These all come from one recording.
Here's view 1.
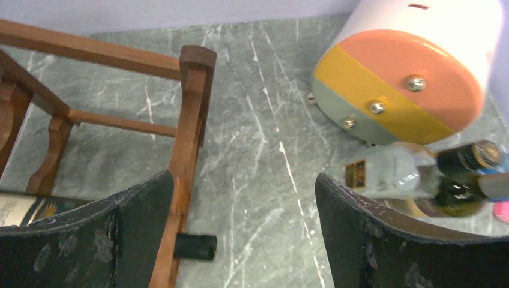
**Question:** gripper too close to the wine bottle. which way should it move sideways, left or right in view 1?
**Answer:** Left.

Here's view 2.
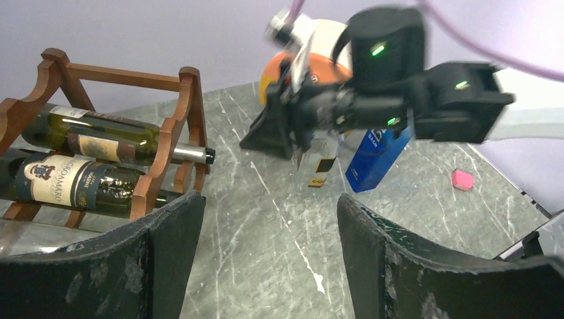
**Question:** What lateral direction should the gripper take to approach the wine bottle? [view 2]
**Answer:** Left.

